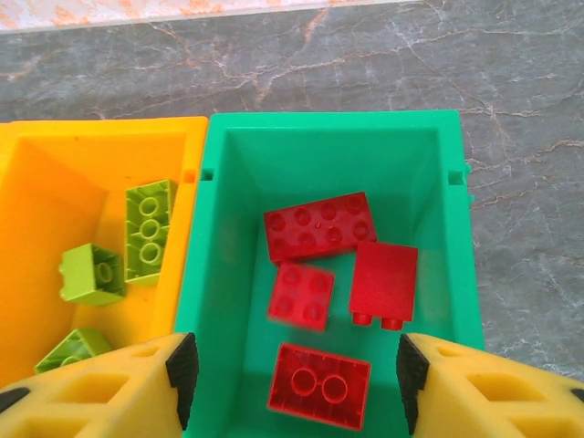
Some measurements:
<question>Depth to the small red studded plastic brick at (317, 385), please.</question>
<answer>Roughly 7.1 in.</answer>
